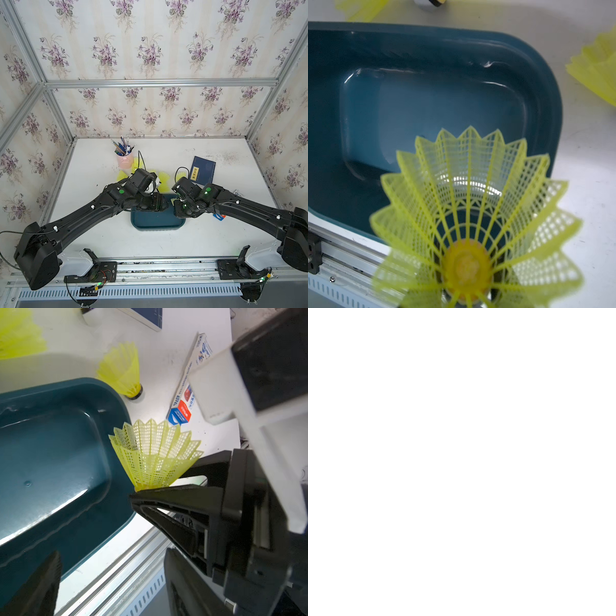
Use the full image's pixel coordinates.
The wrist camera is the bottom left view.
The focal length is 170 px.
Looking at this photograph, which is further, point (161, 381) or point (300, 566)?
point (161, 381)

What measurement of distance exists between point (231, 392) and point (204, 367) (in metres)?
0.02

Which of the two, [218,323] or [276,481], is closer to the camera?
[276,481]

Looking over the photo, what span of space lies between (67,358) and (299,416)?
22.6 cm

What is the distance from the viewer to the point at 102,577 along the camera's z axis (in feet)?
0.88

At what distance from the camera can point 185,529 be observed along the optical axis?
5.99 inches

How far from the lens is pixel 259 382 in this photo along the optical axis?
82mm

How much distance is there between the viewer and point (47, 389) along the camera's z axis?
0.13 meters

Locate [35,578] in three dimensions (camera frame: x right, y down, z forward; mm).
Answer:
(-49, 46, 63)

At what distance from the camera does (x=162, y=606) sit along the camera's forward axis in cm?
38.7

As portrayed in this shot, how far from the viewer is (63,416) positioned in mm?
200

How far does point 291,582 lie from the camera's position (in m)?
0.12

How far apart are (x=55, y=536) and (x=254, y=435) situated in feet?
0.70

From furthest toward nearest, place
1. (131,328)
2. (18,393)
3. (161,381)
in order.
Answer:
1. (161,381)
2. (131,328)
3. (18,393)

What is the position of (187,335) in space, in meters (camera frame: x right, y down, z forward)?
(0.063, -0.244, 0.374)

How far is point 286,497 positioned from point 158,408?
26.1 centimetres

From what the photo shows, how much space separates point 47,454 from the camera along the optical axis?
18.8 centimetres
